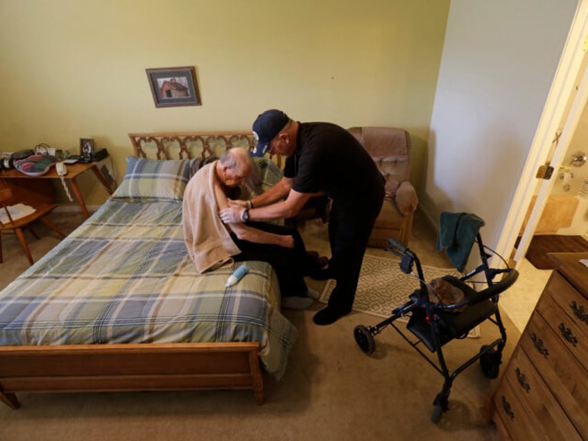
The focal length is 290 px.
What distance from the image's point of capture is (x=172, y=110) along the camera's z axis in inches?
116

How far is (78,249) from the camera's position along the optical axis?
6.28 ft

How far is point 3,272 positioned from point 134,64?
2.23 metres

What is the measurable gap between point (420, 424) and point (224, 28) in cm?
325

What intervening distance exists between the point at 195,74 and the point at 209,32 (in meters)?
0.39

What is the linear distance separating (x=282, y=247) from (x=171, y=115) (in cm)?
208

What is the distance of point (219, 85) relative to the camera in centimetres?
283

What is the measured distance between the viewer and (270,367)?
54.0 inches

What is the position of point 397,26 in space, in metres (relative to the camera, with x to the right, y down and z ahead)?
(0.94, -1.76, 2.59)

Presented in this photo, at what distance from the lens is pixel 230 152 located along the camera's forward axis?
171 centimetres

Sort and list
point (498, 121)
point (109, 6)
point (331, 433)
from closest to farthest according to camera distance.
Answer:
point (331, 433)
point (498, 121)
point (109, 6)

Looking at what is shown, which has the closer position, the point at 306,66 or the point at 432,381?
the point at 432,381

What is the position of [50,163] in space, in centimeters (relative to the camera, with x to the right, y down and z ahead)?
(-235, -55, 276)

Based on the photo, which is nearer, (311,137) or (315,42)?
(311,137)

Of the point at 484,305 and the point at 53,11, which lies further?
the point at 53,11

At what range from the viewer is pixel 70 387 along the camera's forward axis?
1429 millimetres

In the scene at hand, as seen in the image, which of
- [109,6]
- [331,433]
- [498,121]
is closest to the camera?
[331,433]

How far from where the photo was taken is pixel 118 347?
4.24ft

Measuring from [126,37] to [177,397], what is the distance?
3.01 m

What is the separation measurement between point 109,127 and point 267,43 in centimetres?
186

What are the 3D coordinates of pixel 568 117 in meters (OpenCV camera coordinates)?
(1.51, -0.57, 1.57)

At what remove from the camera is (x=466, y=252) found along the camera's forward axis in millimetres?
1614

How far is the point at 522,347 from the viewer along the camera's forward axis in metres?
1.13
